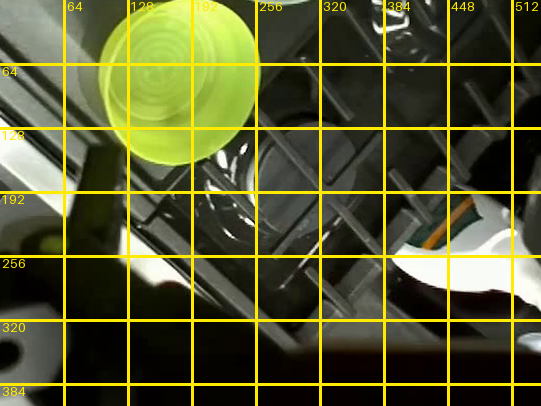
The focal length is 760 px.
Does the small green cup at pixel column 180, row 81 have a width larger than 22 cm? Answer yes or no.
no

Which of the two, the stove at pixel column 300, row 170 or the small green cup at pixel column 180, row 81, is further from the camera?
the stove

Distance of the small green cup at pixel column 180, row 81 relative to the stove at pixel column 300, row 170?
approximately 18.3 cm

